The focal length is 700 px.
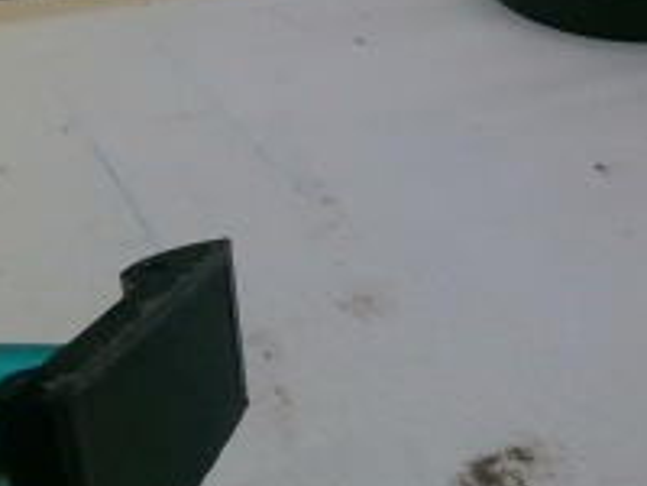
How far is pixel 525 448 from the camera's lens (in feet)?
0.59

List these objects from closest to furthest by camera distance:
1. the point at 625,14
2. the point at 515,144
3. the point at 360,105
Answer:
the point at 515,144, the point at 360,105, the point at 625,14

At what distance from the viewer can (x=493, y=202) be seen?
0.26 metres

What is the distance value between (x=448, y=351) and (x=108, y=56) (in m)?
0.24

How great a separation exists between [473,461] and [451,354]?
36mm

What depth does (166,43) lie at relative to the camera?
14.61 inches

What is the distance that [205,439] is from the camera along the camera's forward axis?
90 mm

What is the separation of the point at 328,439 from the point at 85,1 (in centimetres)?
32.5

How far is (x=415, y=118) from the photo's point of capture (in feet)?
1.02

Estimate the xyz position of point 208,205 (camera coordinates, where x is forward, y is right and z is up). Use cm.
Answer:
(26.1, -3.9, 1.3)

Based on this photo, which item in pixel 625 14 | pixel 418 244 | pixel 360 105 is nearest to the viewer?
pixel 418 244

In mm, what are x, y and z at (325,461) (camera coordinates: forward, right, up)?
(180, 1, -55)

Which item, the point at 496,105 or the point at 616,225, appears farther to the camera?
the point at 496,105

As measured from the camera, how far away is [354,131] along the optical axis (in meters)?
0.30

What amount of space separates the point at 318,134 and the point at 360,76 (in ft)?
0.20

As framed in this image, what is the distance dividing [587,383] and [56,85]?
0.26 m

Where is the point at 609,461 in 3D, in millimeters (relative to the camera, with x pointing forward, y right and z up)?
(174, 75, -58)

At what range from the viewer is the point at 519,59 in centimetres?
36.1

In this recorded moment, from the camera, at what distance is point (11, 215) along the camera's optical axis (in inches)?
10.13

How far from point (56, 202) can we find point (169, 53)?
12.7cm

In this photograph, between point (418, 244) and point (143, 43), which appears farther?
point (143, 43)

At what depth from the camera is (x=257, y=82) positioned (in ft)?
1.11

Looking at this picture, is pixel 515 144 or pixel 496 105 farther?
pixel 496 105
